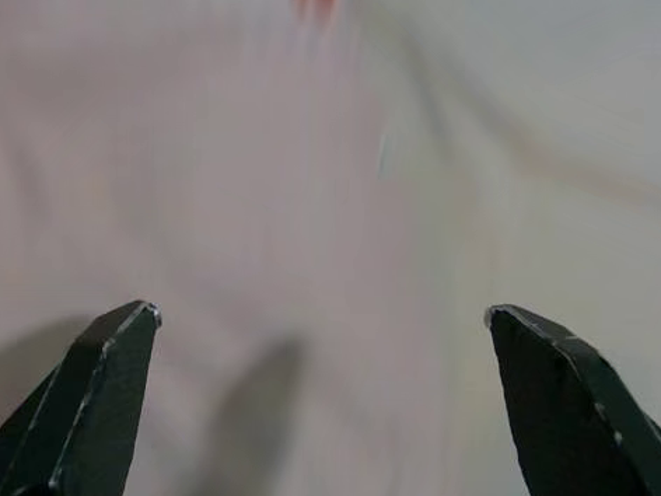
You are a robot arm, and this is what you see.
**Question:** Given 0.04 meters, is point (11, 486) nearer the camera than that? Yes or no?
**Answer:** no

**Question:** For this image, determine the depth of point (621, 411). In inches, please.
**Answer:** 3.2 inches

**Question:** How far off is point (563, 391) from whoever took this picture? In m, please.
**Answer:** 0.089 meters

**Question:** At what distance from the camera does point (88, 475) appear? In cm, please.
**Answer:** 7.4 centimeters

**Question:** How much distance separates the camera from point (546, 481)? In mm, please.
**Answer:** 89 millimeters

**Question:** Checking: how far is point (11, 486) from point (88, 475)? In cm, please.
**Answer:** 1.2 centimeters

